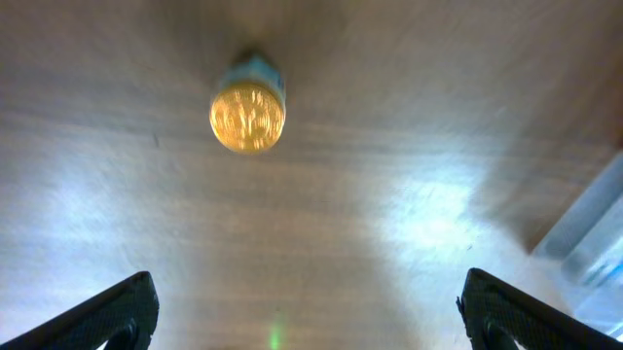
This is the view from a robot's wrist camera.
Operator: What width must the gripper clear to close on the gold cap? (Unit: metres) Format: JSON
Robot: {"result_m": 0.038}
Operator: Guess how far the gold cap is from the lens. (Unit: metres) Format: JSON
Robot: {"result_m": 0.167}
